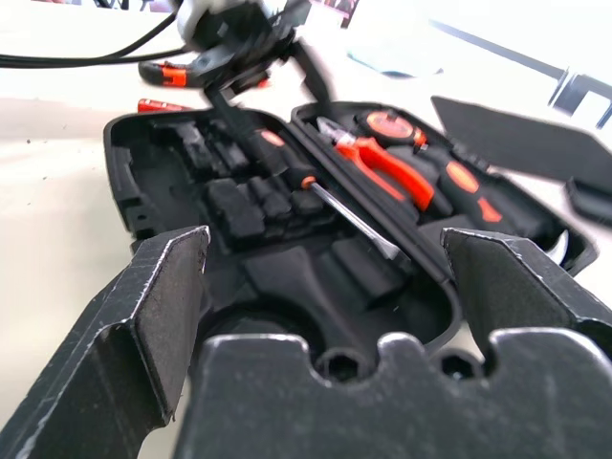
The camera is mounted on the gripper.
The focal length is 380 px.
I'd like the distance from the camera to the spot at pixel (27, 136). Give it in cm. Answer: roughly 28.2 centimeters
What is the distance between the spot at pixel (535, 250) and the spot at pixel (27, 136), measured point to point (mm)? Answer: roughly 335 millimeters
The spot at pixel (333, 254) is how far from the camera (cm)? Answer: roughly 22.3 centimeters
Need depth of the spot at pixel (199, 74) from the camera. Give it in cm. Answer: roughly 25.5 centimeters
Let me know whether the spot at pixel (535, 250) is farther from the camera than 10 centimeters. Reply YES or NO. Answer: NO
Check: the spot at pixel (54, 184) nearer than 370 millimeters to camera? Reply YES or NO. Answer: YES
